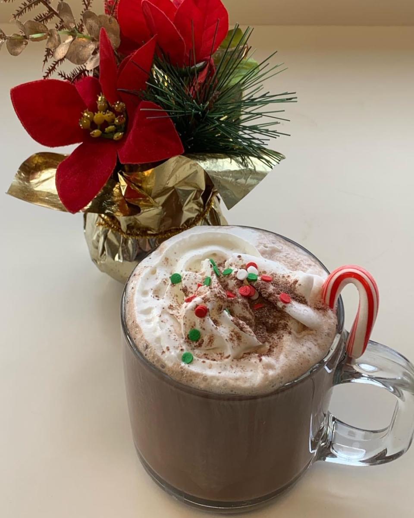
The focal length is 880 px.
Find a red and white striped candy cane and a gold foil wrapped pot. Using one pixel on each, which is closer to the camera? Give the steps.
Red and white striped candy cane: pixel (363, 307), depth ≈ 35.1 cm
Gold foil wrapped pot: pixel (144, 202), depth ≈ 42.8 cm
Compare the depths: 35.1 < 42.8
Closer: red and white striped candy cane
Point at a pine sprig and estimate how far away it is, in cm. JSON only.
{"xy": [221, 104], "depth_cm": 41.7}
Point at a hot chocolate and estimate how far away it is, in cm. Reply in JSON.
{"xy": [227, 363], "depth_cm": 33.6}
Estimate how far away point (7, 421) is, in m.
0.417
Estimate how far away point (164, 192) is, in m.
0.427
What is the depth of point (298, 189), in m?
0.558
